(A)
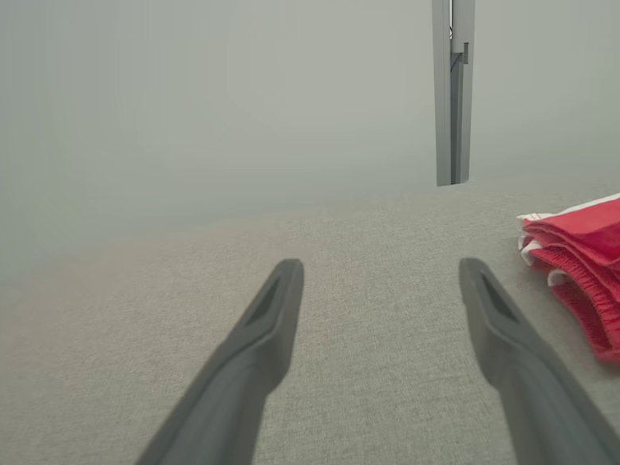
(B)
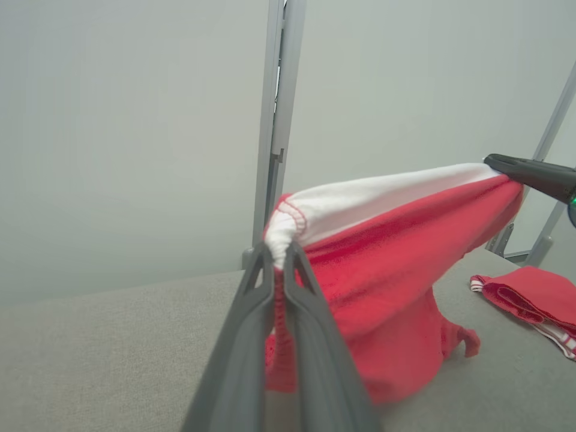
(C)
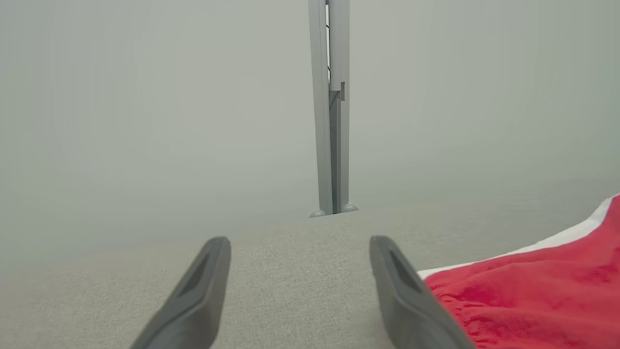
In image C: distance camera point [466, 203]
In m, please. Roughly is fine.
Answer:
0.46
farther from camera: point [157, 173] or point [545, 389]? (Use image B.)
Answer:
point [157, 173]
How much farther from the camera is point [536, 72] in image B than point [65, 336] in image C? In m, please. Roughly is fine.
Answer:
0.62
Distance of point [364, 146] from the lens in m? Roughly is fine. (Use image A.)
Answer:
0.75
